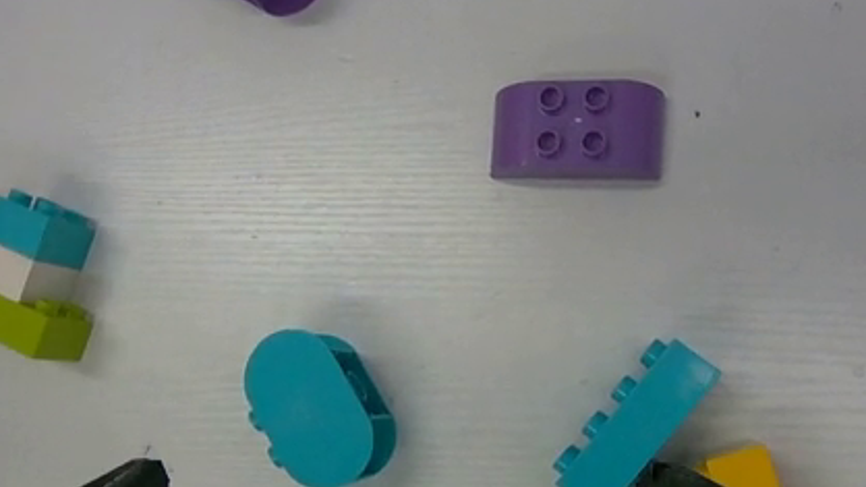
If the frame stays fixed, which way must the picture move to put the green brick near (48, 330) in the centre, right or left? Right.
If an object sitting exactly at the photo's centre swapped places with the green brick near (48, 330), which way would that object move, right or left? Left.
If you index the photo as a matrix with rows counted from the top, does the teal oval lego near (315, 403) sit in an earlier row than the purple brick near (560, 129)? No.
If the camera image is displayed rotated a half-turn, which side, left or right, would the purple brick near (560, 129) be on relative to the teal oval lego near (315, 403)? Left.
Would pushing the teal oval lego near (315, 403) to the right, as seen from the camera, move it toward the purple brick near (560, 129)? Yes.
